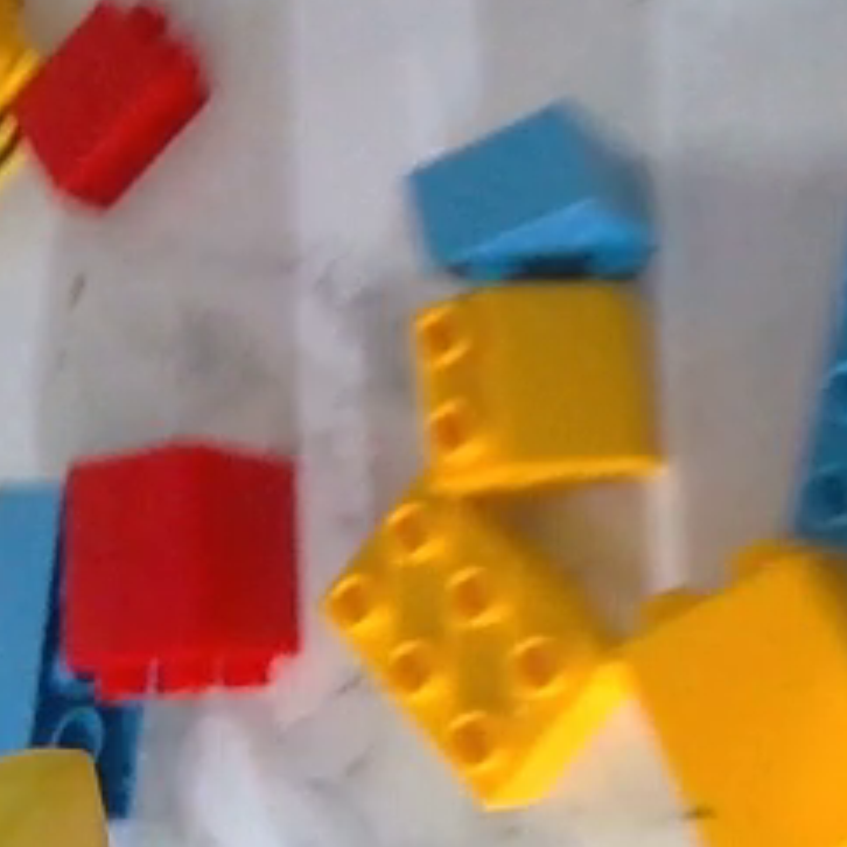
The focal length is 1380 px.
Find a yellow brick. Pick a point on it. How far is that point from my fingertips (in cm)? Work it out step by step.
Where the fingertips would meet: at (508, 830), depth: about 9.3 cm
Yellow brick: at (474, 642), depth: about 22.4 cm
Ahead = object depth - fingertip depth = 22.4 - 9.3 = 13.1 cm
Right of the fingertips: about -0.5 cm
Down from the fingertips: about 2.0 cm
Straight-line distance = sqrt(ahead^2 + right^2 + down^2) = sqrt(13.1^2 + (-0.5)^2 + 2.0^2) = 13.3 cm
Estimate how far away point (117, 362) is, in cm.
30.2
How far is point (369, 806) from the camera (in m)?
0.249
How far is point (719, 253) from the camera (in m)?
0.242
